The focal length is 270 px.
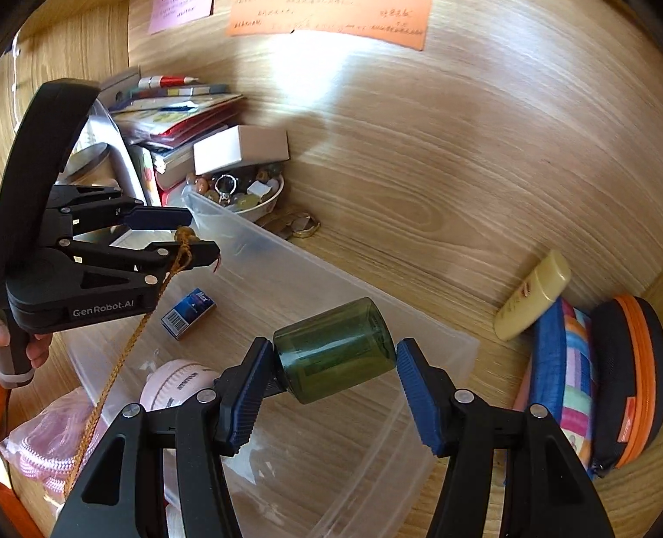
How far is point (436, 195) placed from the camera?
22.4 cm

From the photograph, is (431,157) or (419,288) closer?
(431,157)

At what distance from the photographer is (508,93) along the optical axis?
0.14 meters

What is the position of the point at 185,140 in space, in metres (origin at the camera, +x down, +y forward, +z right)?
(-0.123, 0.207, -0.139)

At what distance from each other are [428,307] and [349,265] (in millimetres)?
90

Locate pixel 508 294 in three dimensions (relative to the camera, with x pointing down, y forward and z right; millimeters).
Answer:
(26, 243, 190)

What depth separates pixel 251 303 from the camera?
0.23 m

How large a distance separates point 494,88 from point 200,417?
252 mm

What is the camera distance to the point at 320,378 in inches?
4.18

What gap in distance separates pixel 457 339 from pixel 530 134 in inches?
6.61

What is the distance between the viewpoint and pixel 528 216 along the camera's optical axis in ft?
0.61

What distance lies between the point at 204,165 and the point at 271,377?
0.21 metres

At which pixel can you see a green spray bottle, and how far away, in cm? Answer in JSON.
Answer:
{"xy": [334, 350], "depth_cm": 10.8}

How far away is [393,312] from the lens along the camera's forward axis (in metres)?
0.16

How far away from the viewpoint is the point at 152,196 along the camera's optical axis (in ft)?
0.78

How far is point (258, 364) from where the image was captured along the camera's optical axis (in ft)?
0.30

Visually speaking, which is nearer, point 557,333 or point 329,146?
point 557,333

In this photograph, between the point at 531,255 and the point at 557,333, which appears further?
the point at 531,255
